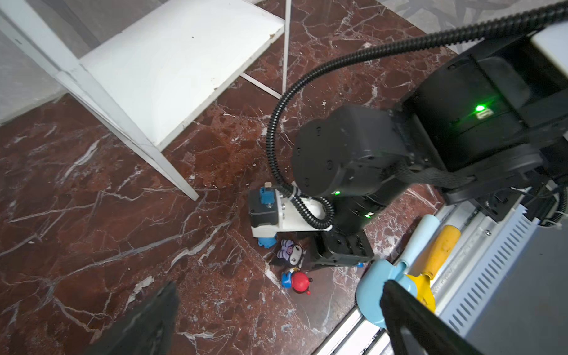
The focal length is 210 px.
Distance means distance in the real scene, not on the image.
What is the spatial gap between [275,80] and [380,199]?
41.1 cm

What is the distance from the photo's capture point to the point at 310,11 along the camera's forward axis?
0.625m

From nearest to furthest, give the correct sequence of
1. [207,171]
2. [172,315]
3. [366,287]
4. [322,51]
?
[172,315]
[366,287]
[207,171]
[322,51]

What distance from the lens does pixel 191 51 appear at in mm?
309

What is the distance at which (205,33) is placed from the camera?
327 millimetres

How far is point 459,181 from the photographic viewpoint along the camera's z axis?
0.500 ft

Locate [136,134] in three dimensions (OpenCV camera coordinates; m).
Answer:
(-0.153, -0.041, 0.211)

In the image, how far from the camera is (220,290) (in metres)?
0.340

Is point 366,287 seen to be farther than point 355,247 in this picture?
Yes

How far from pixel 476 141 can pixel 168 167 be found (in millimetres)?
314

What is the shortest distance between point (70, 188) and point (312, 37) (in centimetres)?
65.0

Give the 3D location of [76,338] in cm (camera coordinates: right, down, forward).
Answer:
(-30.9, 22.4, 30.7)

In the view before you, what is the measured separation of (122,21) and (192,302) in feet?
2.000

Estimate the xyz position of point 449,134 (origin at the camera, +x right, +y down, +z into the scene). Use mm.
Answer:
(118, -29, 152)

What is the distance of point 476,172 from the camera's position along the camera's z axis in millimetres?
143

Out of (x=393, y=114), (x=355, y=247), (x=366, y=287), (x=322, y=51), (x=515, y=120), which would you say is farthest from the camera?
(x=322, y=51)

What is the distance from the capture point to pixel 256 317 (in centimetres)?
32.8

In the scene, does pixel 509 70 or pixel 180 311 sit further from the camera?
pixel 180 311

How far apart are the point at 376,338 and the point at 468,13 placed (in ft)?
2.577

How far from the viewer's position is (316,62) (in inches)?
21.42

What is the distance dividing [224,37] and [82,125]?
37.8cm

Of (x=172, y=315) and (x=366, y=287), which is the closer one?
(x=172, y=315)

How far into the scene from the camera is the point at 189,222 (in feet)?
1.238
